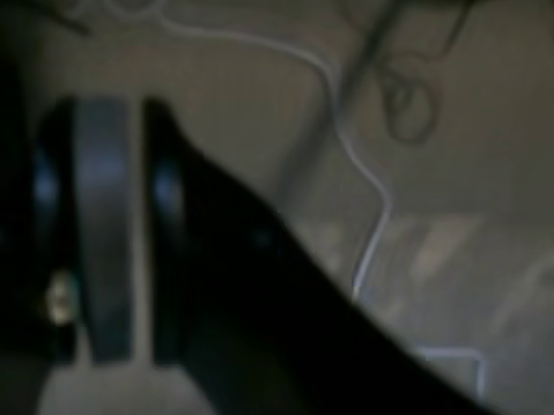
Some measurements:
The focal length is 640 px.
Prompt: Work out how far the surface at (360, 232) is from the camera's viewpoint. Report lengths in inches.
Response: 12.9 in

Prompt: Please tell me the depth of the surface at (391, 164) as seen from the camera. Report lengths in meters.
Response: 0.317 m

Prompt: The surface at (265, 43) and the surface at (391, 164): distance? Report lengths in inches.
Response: 3.4 in

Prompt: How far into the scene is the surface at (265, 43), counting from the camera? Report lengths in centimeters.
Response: 27.5 cm

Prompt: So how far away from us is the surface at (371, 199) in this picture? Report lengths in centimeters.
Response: 32.2 cm

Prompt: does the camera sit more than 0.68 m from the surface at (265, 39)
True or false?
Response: False

